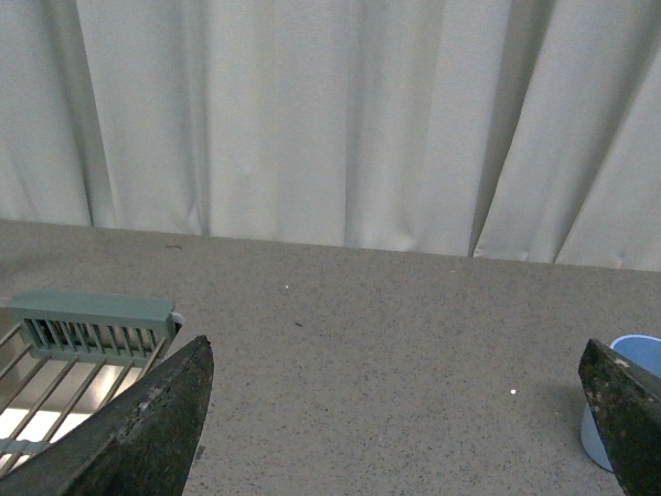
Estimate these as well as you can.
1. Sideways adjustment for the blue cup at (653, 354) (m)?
0.246m to the right
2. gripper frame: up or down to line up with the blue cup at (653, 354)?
down
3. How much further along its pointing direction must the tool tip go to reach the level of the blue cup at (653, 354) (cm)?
roughly 20.7cm
